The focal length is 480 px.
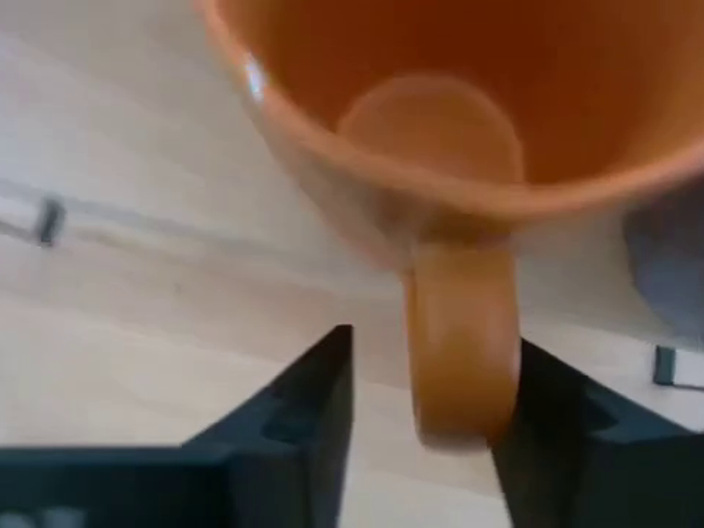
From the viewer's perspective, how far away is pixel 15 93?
0.167 m

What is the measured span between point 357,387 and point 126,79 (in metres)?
0.198

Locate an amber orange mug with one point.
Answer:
(489, 101)

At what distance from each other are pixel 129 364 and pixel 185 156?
185mm

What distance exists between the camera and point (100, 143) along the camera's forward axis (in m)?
0.161

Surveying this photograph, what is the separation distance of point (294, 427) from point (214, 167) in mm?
116

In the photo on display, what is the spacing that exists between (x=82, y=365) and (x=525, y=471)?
29.3 centimetres

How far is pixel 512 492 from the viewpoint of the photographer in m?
0.083

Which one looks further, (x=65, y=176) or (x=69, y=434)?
(x=69, y=434)

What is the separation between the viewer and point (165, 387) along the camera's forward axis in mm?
289

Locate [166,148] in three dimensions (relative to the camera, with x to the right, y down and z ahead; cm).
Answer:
(-6.2, -3.8, 16.0)

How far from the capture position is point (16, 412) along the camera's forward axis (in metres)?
0.291

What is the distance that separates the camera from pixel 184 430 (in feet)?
0.928

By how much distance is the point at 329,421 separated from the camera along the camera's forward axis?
0.221 feet

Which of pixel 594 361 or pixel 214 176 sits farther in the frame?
pixel 594 361

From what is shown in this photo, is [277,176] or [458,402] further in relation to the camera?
[277,176]

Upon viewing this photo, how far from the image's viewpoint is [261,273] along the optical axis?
302mm

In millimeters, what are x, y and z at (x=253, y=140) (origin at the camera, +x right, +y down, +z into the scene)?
(-33, -41, 159)
